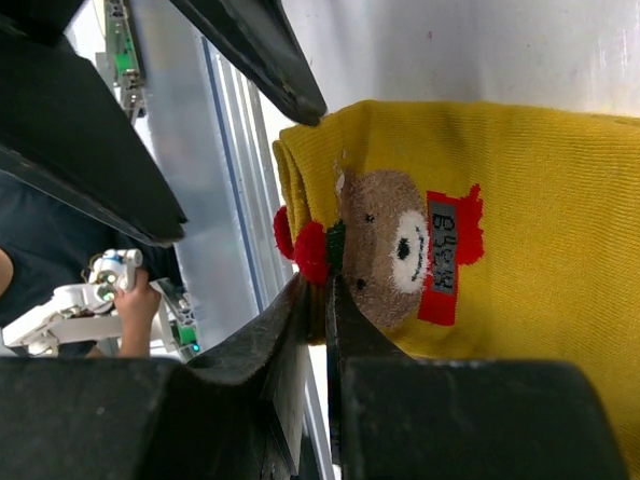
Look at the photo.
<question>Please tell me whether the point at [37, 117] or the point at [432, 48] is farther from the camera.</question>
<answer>the point at [432, 48]</answer>
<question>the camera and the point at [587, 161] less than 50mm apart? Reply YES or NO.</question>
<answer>NO</answer>
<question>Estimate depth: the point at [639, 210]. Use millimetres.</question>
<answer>approx. 83mm</answer>
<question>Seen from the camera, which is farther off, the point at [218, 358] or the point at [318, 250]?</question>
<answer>the point at [318, 250]</answer>
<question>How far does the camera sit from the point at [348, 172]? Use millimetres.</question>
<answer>approx. 138mm</answer>
